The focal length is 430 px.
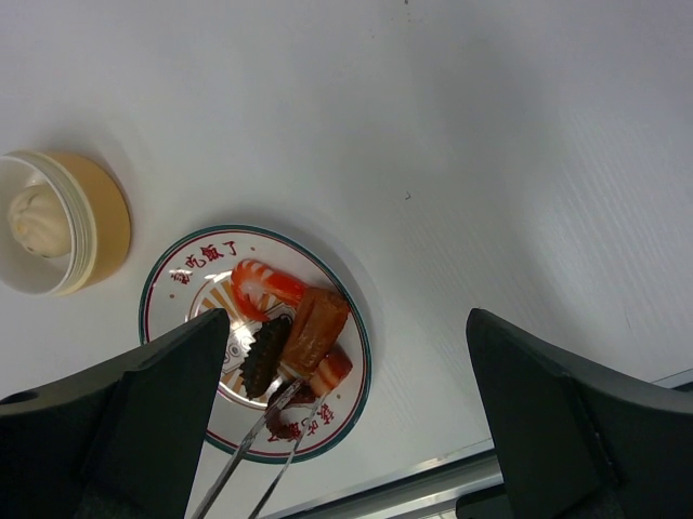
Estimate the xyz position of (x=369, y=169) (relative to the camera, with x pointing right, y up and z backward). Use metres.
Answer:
(0.013, 0.065, -0.292)

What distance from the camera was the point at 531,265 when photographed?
278mm

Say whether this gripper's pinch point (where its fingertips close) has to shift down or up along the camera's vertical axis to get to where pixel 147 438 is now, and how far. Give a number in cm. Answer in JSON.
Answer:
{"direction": "down", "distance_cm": 1.9}

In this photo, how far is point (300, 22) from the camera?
0.926 ft

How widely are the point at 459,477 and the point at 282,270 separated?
8.43 inches

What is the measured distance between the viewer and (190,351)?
115mm

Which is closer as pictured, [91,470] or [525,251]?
[91,470]

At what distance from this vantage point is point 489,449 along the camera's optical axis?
32.1 cm

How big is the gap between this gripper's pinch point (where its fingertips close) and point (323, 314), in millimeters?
145

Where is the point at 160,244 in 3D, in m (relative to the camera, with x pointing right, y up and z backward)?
(-0.159, 0.016, -0.353)

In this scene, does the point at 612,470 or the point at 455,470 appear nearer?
the point at 612,470

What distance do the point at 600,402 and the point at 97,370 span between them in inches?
3.93

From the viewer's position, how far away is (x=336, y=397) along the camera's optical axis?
0.329 metres

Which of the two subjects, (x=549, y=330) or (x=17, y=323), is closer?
(x=549, y=330)

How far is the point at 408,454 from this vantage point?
13.23 inches

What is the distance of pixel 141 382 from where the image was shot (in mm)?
89

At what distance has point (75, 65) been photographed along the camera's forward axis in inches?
13.24

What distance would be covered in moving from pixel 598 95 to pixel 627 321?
0.142 m

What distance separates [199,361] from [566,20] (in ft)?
0.876

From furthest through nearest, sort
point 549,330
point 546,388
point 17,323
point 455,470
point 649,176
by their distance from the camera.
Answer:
point 17,323
point 455,470
point 549,330
point 649,176
point 546,388

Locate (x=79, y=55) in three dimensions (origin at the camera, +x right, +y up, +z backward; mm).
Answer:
(-216, 166, -333)

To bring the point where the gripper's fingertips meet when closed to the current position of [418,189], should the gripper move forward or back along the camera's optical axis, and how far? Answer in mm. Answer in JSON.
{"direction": "forward", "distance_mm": 137}

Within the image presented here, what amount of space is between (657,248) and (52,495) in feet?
0.998

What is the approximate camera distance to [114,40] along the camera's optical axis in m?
0.322

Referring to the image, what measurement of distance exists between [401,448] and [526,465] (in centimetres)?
25.5

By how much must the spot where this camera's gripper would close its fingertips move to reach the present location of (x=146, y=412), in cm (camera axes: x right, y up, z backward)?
(-4.2, -1.3, 5.8)

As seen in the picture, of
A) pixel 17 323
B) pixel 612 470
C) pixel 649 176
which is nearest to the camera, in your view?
pixel 612 470
